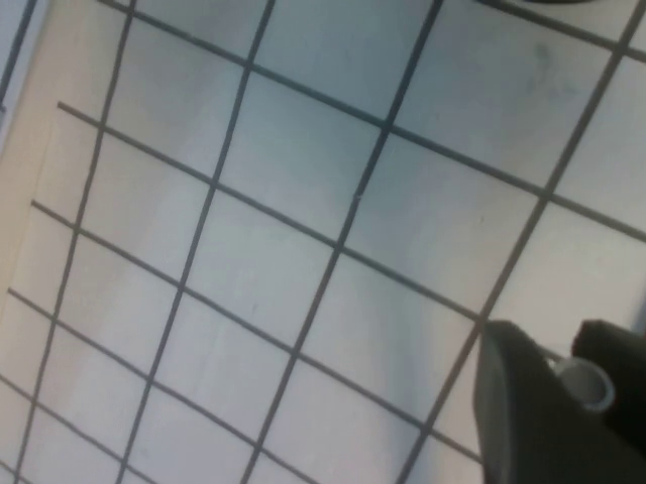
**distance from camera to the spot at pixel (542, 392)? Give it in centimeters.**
Around 8.6 centimeters.

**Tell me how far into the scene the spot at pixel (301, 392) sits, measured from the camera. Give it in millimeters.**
The spot at pixel (301, 392) sits about 218 millimeters away.

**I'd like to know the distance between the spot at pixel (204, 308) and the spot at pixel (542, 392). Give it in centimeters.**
Close to 15.9 centimeters.

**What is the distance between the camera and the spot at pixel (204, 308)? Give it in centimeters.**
It's about 22.8 centimeters away.

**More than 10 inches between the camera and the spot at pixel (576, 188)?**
No.

